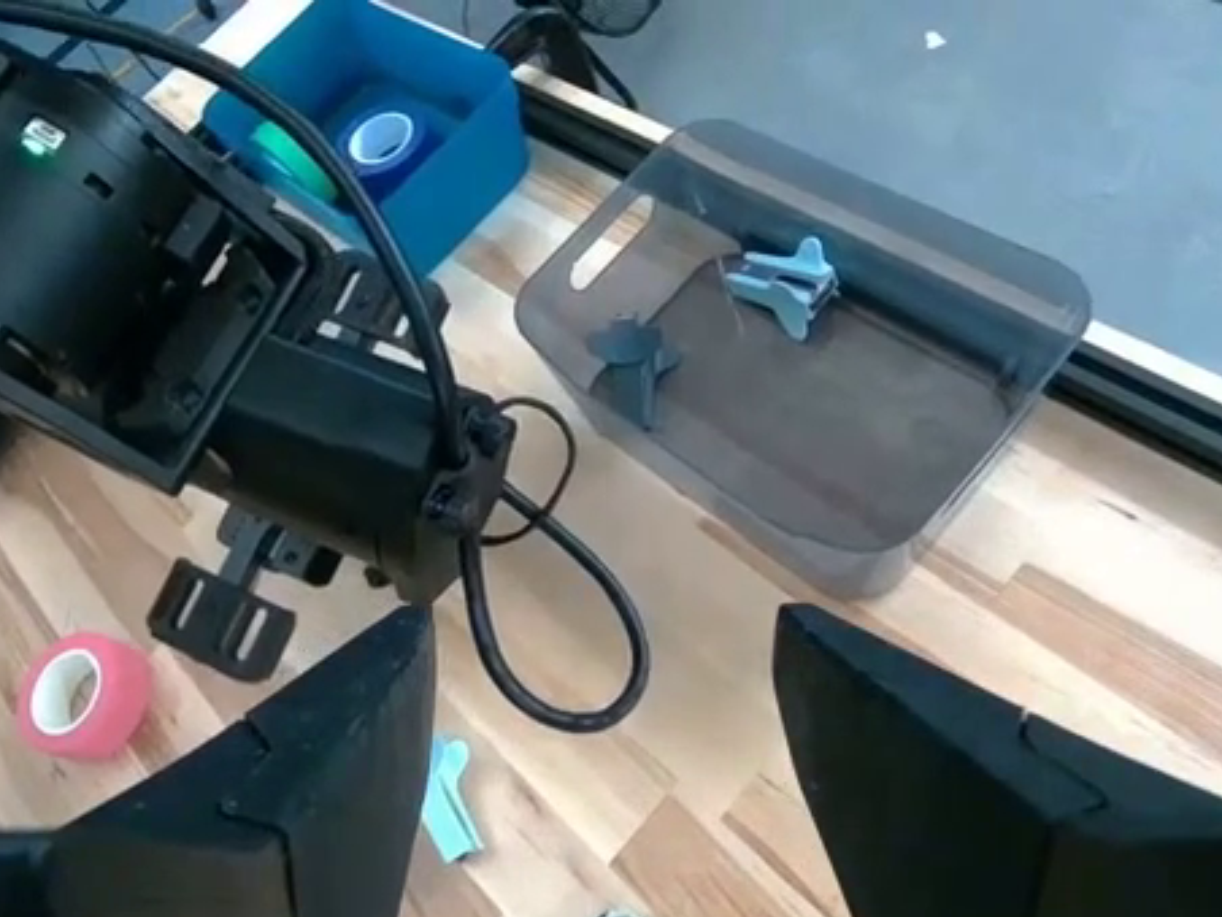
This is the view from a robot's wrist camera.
Does the width of the tape roll at pixel <90, 677> exceed 3 centimetres?
Answer:
yep
Which has the larger depth value, the tape roll at pixel <90, 677> or the blue bin?
Answer:
blue bin
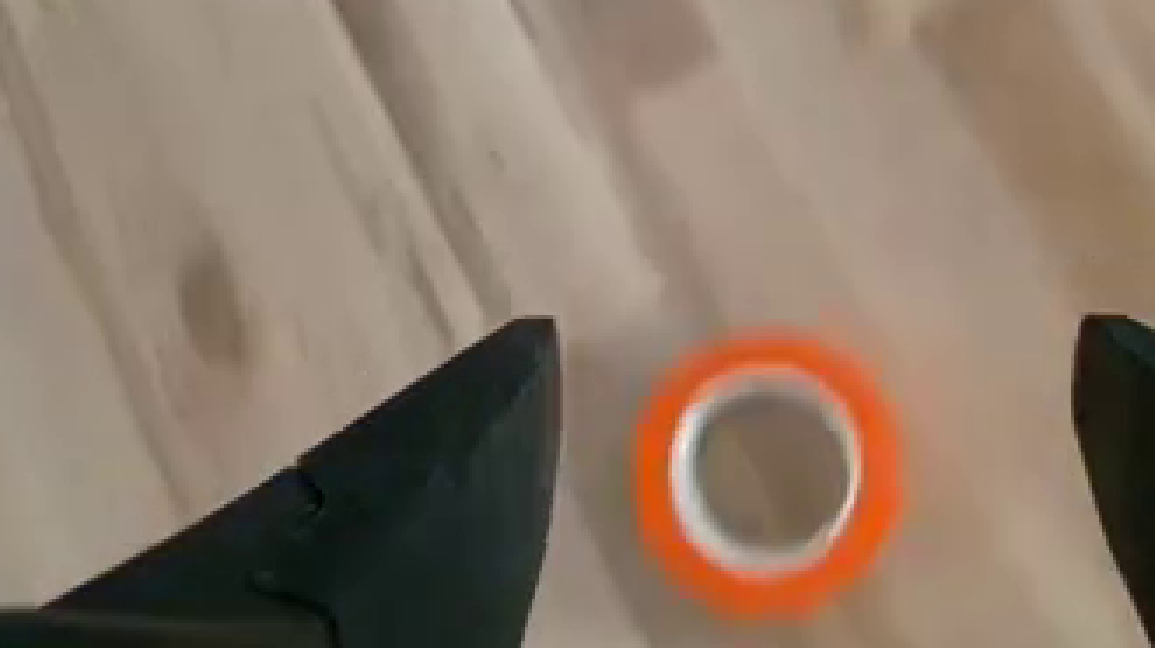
Does the width of the orange tape roll exceed 10 centimetres?
Answer:
nope
